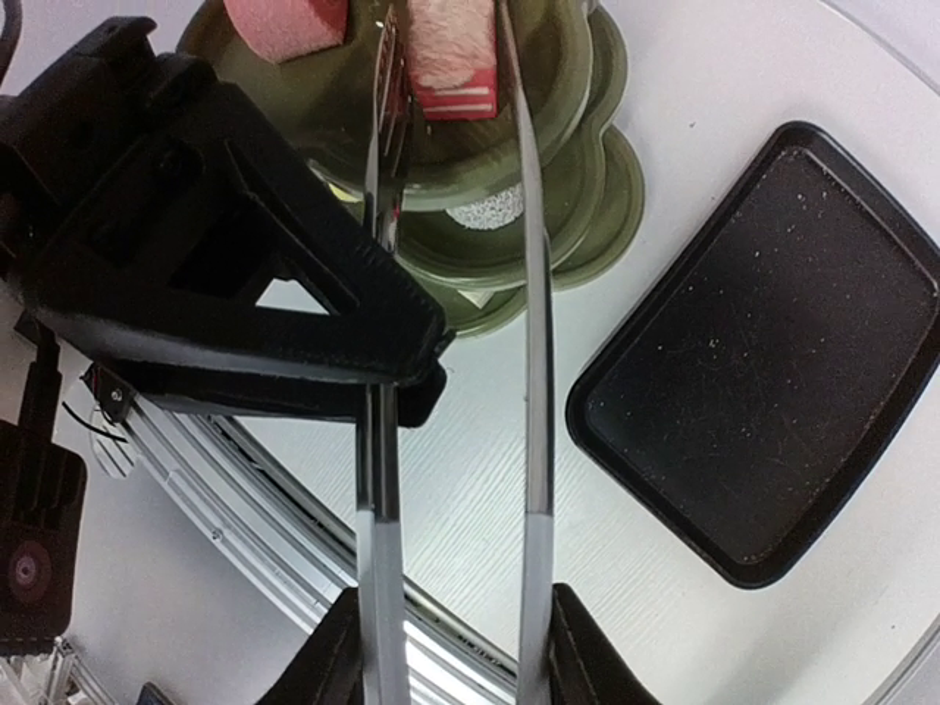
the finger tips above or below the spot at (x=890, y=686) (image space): above
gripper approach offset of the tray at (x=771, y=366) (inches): 10
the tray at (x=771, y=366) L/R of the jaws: right
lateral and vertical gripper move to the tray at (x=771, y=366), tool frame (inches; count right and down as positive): (10, 3)
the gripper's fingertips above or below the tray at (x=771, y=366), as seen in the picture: below
